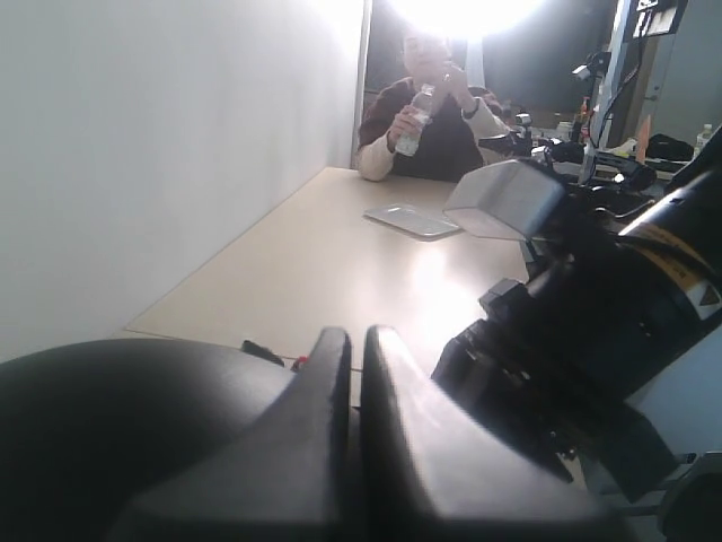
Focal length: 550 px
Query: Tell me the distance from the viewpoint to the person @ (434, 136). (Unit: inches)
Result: 74.9 inches.
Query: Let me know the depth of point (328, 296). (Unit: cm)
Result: 106.6 centimetres.
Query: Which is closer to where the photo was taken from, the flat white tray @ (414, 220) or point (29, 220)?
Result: Point (29, 220).
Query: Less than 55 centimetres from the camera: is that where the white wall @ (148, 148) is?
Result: No.
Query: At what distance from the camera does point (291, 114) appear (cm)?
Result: 152.4 centimetres.
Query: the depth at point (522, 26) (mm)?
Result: 3533 millimetres.
